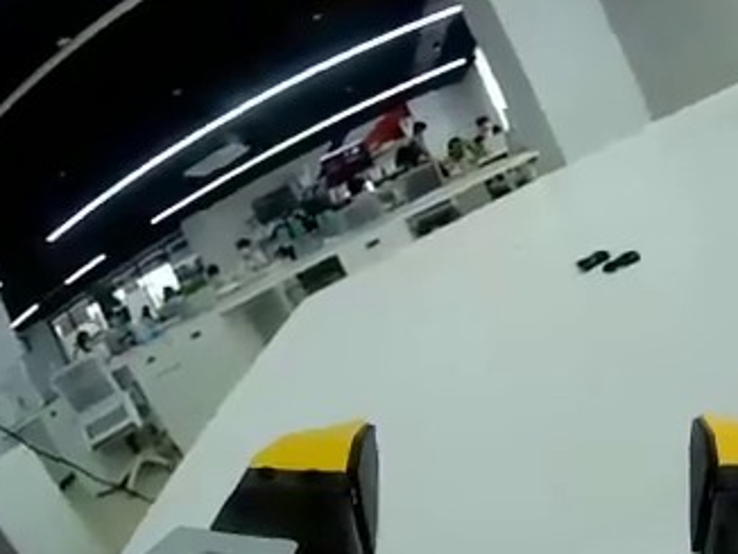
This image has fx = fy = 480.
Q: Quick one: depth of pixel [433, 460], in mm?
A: Depth: 279 millimetres.
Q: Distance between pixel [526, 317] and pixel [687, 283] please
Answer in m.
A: About 0.148 metres, straight-line.
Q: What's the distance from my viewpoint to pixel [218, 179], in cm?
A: Around 522.3 centimetres.
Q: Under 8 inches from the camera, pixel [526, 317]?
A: no
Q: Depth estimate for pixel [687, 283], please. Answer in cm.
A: Approximately 28.4 centimetres.
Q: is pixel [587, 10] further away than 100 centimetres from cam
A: yes
